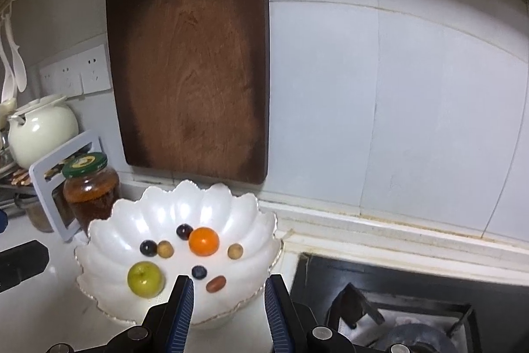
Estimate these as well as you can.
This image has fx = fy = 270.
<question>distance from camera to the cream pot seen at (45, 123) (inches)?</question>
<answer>Its depth is about 15.2 inches.</answer>
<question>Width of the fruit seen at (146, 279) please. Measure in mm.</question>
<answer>48 millimetres or so.</answer>
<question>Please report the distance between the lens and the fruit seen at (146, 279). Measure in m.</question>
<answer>Maybe 0.312 metres.</answer>
